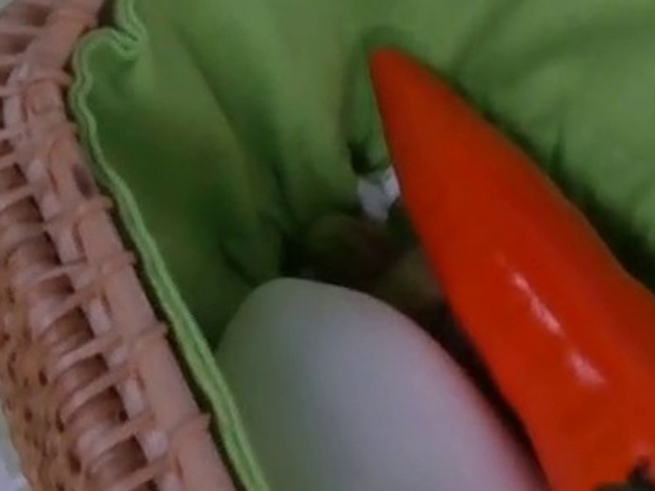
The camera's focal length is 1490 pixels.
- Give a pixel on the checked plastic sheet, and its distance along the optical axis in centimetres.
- I can't tell, because I don't see any checked plastic sheet.
